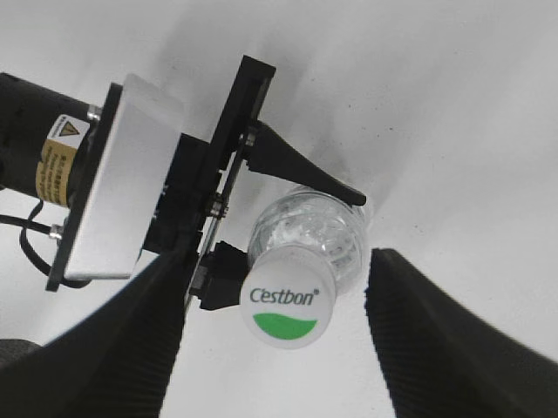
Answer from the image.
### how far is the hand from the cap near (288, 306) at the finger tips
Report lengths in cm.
1.8 cm

